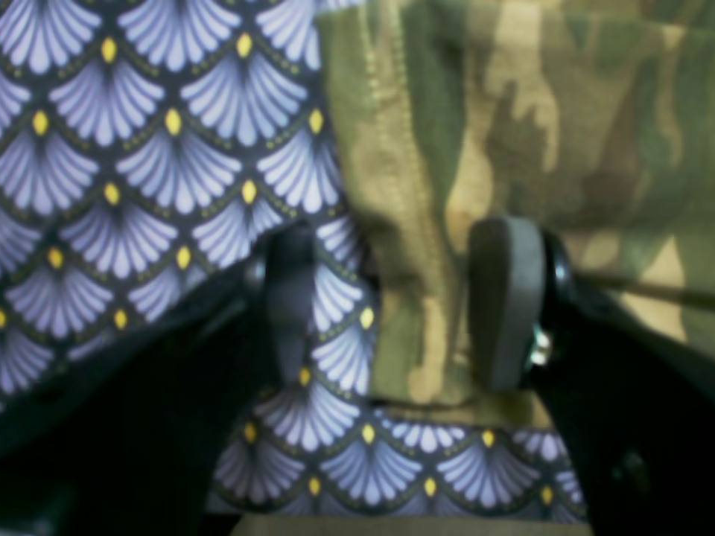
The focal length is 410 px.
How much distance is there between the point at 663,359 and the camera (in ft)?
0.190

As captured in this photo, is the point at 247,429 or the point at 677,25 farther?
the point at 247,429

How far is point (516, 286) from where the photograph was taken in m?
0.079

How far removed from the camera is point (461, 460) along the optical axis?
0.422 feet

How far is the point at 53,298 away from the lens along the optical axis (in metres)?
0.133

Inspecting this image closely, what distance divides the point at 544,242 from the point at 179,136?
10.3 cm

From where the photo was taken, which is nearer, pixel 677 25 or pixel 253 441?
pixel 677 25

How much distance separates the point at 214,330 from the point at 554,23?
0.110m

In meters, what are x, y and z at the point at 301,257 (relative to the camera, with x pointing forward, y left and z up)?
(0.103, 0.014, 0.002)

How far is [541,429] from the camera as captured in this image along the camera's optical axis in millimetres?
122

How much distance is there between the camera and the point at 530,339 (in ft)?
0.274

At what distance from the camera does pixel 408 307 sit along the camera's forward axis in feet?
0.360

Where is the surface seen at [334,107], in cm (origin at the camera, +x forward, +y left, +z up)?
(10.2, 0.5, 4.0)

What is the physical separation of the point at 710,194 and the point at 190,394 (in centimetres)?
13.9

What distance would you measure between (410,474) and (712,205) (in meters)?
0.122

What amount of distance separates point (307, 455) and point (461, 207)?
0.309 feet

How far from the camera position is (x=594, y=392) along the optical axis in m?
0.073

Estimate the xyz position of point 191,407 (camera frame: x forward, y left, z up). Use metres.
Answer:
(0.075, 0.029, -0.025)

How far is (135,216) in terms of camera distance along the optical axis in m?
0.126

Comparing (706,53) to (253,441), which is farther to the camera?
(253,441)

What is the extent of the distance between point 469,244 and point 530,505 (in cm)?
9.2
